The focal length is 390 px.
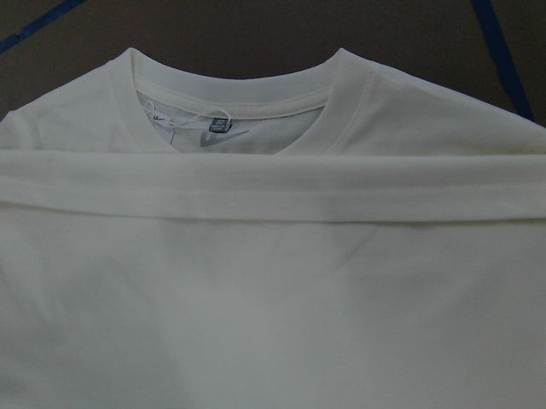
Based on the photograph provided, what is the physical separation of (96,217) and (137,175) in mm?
54

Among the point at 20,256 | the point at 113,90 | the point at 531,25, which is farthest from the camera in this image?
the point at 20,256

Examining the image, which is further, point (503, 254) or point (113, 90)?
point (113, 90)

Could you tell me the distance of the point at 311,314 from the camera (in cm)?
26.7

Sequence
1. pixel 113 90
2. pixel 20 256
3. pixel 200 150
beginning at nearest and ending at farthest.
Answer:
pixel 200 150 < pixel 113 90 < pixel 20 256

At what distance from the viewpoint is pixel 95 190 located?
0.32 meters

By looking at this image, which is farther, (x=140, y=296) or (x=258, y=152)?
(x=140, y=296)

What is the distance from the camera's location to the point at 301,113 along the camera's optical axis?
26.7cm

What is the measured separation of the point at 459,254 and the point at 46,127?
0.33m

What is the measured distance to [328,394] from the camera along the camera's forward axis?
265mm

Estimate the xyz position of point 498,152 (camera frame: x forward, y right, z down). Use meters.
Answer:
(0.230, 0.131, -0.029)

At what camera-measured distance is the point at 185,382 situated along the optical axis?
299mm

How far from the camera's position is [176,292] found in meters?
0.30

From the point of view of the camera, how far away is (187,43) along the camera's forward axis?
292 mm

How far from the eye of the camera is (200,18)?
0.29m

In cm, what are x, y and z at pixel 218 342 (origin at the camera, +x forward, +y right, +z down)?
(28.8, -4.0, 10.2)

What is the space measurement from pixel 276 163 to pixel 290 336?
0.395 feet

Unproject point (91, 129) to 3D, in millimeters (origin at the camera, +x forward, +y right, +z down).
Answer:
(316, -146, -59)

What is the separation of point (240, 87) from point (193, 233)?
4.41 inches

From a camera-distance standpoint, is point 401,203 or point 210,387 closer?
point 401,203

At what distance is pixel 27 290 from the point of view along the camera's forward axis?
342 millimetres

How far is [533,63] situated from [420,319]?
6.51 inches

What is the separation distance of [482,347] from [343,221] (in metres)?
0.11
